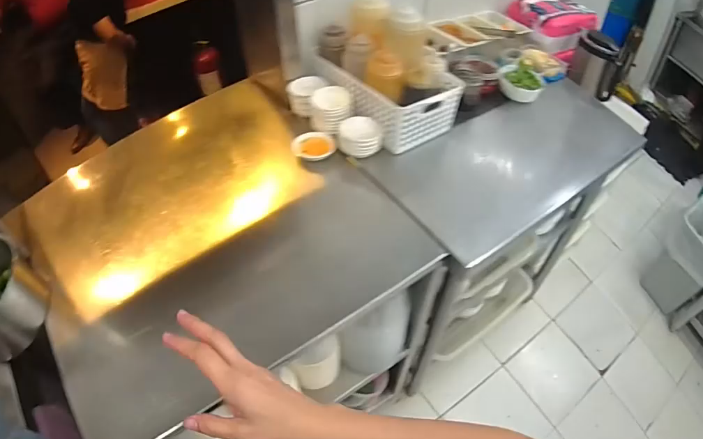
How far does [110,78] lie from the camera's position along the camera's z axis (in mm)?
1619

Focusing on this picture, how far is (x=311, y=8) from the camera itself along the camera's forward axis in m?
0.78

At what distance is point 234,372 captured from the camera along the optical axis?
12.20 inches

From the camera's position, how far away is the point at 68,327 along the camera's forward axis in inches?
21.92

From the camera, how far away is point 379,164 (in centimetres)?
78.7

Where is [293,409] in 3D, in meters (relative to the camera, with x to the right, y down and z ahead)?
(-0.045, 0.146, 0.305)

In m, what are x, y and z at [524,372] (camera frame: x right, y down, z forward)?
(0.608, 0.502, 1.332)

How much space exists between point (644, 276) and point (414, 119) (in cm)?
139.8

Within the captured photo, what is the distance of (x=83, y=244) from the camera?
2.156 ft

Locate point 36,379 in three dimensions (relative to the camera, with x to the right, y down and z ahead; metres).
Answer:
(-0.788, 0.357, 0.800)

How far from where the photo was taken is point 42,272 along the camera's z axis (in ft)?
2.03

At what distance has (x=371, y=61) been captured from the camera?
2.384ft

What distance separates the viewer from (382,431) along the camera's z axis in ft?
1.02

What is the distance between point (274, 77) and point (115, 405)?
2.223 feet
